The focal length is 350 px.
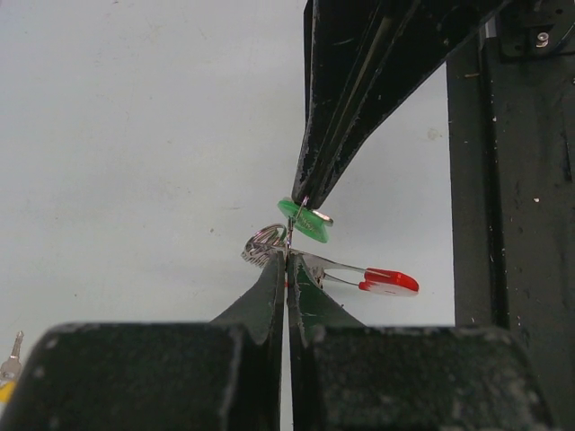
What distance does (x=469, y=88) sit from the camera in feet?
1.240

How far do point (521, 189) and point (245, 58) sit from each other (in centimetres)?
34.5

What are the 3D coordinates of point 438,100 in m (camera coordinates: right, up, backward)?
(0.158, 0.126, -0.371)

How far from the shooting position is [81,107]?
0.485 meters

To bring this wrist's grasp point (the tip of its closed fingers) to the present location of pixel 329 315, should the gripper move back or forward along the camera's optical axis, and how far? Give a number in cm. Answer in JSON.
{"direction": "back", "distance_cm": 6.8}

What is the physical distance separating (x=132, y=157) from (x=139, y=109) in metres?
0.070

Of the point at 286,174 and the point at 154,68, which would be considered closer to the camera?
the point at 286,174

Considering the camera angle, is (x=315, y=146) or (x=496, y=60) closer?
(x=315, y=146)

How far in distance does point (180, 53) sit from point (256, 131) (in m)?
0.173

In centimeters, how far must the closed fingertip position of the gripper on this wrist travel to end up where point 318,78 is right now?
7.6

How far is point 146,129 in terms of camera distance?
0.448 meters

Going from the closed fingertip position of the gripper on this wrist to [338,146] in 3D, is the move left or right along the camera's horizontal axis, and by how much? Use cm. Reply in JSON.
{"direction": "right", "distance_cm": 1.8}

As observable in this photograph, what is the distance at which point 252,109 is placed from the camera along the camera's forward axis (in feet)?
1.376

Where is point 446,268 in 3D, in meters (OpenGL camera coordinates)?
(0.145, -0.047, -0.324)

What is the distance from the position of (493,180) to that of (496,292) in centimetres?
10.8

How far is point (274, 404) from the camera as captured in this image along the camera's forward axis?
66 millimetres

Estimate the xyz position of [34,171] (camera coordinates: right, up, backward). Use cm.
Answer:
(-34.9, 6.3, -47.4)

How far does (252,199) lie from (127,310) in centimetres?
18.7

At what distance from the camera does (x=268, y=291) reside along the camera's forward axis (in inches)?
3.92

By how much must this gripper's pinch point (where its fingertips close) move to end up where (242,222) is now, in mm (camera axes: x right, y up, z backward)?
(-51, 13, -235)

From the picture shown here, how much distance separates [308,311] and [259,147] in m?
0.338

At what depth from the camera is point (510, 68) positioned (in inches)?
14.11

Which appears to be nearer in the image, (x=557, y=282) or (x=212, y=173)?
(x=557, y=282)

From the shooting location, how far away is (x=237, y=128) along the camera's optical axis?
0.417m

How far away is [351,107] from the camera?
10.4 cm

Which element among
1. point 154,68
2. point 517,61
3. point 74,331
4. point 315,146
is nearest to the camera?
point 74,331

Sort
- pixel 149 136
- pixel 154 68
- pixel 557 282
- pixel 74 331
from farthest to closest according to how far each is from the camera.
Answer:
1. pixel 154 68
2. pixel 149 136
3. pixel 557 282
4. pixel 74 331
